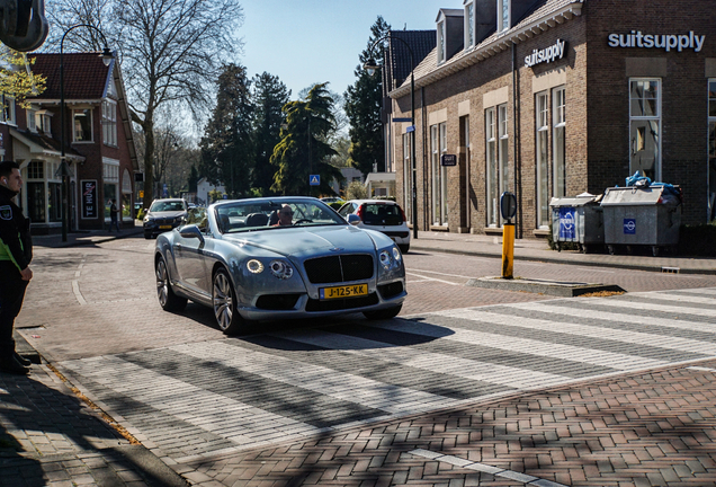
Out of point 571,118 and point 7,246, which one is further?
point 571,118

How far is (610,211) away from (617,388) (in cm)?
1433

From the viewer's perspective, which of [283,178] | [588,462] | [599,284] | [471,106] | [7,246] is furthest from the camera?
[283,178]

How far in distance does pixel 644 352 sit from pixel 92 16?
45.1 meters

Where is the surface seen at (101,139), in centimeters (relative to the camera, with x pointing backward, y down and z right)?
(-4497, -595, -1463)

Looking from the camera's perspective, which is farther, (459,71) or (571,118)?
(459,71)

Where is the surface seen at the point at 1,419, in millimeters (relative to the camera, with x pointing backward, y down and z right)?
(-4762, 1066, -2155)

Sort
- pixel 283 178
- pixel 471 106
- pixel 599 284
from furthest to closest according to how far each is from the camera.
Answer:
pixel 283 178 > pixel 471 106 > pixel 599 284

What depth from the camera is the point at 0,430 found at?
4.52m

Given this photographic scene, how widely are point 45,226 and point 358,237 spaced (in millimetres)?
33148

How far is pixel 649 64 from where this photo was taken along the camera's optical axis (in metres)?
22.0

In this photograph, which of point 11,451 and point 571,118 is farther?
point 571,118

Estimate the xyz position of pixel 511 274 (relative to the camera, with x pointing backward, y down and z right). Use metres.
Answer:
(-12.66, 0.50, 2.47)

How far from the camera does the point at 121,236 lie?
36.3m

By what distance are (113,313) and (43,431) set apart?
6.17 m

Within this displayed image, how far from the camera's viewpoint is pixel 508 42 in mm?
26922

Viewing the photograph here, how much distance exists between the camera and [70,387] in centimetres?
620

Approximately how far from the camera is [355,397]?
5.57 metres

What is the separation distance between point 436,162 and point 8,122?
1942 cm

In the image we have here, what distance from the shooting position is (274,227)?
30.5ft

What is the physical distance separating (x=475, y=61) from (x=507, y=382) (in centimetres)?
2568

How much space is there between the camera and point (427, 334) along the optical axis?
8086mm

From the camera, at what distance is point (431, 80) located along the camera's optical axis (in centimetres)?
3469
